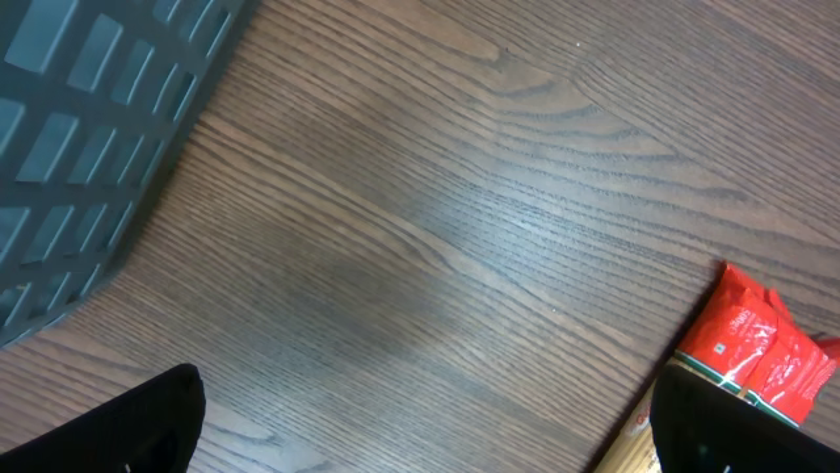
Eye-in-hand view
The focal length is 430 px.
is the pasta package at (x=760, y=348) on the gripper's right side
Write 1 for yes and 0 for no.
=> 1
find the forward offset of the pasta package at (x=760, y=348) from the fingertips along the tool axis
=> about 124 mm
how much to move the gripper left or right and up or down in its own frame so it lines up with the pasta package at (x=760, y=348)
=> right: 200 mm; down: 96 mm
